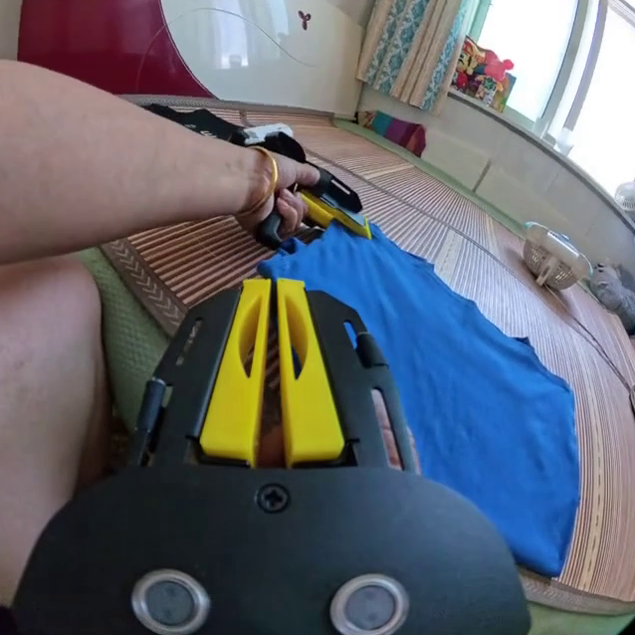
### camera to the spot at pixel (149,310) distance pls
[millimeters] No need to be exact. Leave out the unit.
236

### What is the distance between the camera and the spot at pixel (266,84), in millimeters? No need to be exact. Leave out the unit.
938

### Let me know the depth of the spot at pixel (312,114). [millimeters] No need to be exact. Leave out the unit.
1284

